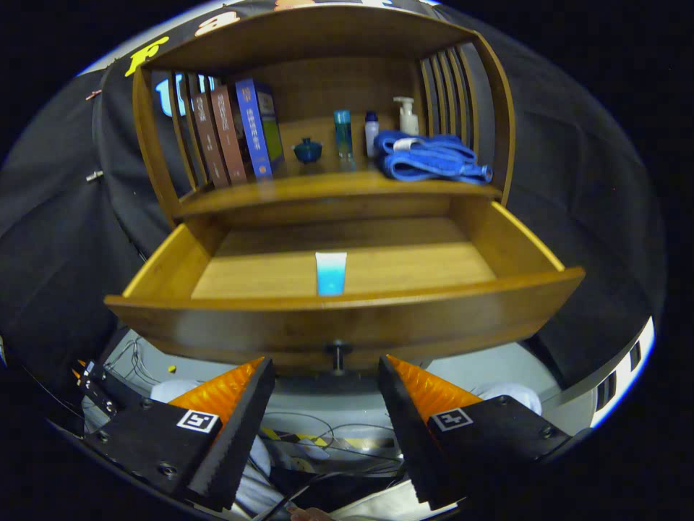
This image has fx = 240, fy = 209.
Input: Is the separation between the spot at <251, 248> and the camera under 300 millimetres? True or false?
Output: False
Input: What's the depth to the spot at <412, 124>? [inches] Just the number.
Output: 19.1
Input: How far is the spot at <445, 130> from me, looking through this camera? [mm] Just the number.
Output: 453
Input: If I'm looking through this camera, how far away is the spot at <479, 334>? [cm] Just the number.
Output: 20.0
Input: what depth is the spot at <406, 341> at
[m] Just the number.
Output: 0.193
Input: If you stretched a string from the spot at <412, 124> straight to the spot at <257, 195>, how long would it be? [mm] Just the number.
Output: 433
